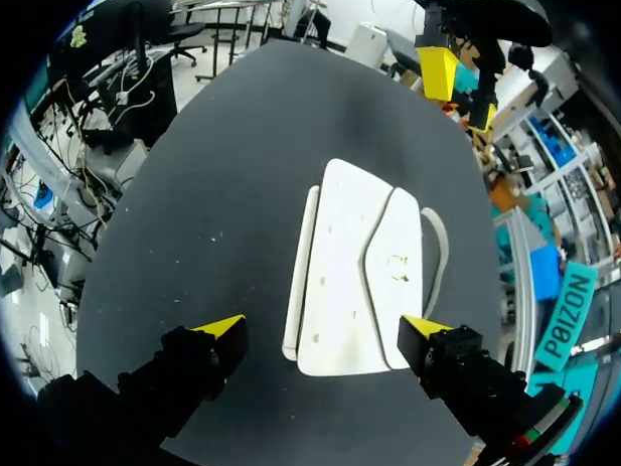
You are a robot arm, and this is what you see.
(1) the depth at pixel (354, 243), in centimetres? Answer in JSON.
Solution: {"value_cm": 18.7}
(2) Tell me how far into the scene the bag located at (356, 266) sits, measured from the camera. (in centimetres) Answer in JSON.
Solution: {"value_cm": 17.9}
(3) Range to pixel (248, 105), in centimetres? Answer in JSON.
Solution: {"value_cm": 28.9}
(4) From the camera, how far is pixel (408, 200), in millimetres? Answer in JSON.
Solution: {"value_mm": 233}
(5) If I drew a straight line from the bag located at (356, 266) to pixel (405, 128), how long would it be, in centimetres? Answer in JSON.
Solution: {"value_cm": 36.8}
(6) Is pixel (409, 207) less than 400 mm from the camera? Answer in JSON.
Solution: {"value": true}
